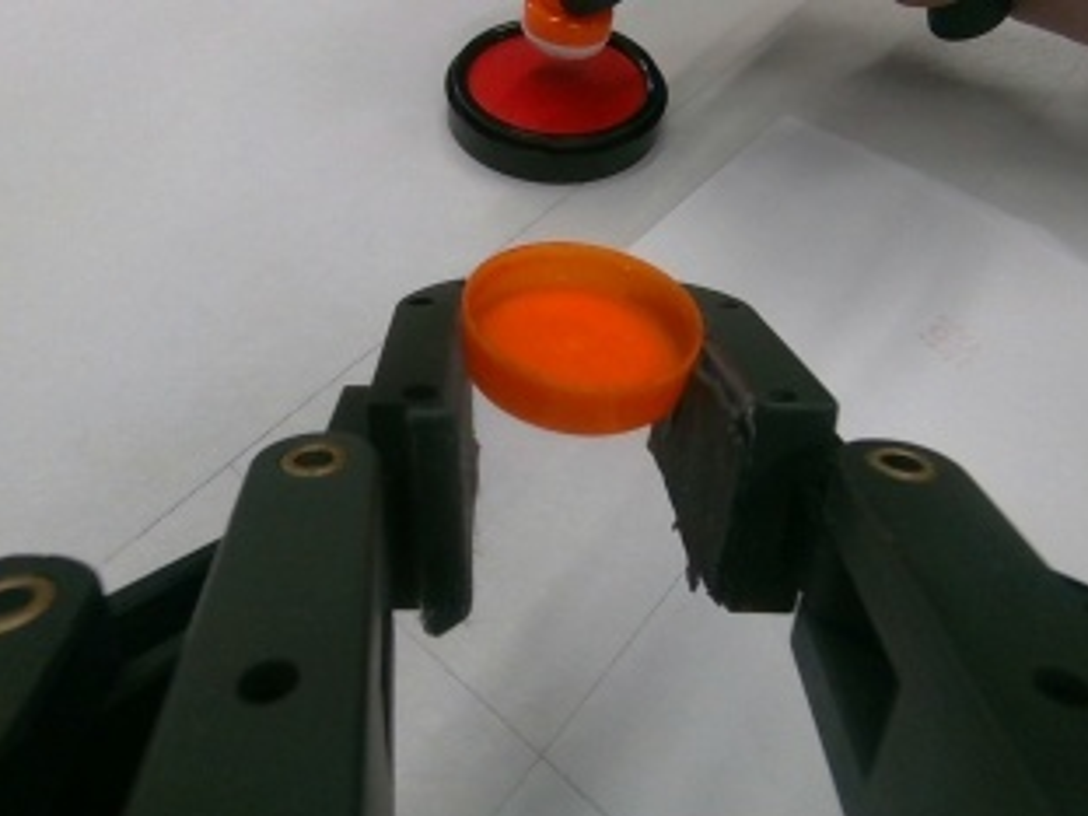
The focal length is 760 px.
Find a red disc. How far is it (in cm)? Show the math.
Location: (557, 96)
Endpoints: (469, 77), (643, 98)
Apparent size = sqrt((643 - 469)^2 + (98 - 77)^2) = 175 px
Physical size: about 5.4 cm
Depth = focal length * physical size / apparent size = 760 * 5.4 / 175 = 23.5 cm
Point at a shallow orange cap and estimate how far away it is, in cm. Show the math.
Location: (582, 327)
Endpoints: (463, 337), (701, 337)
Apparent size = 701 - 463 = 238 px
Physical size: about 3.2 cm
Depth = focal length * physical size / apparent size = 760 * 3.2 / 238 = 10.2 cm
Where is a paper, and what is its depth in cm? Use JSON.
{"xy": [984, 351], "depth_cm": 19.9}
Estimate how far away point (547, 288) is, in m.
0.115
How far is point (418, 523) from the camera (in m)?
0.086
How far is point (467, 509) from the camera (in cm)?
8.9
